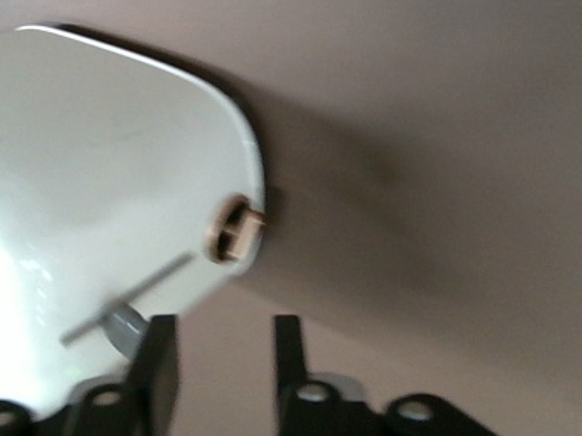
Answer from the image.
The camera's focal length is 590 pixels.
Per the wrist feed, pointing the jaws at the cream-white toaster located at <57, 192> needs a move up.
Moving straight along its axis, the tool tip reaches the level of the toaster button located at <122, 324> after 9.2 centimeters.
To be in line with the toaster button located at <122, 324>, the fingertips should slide 5.2 centimeters left.
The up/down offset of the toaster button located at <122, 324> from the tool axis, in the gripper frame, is 4.1 centimeters down.
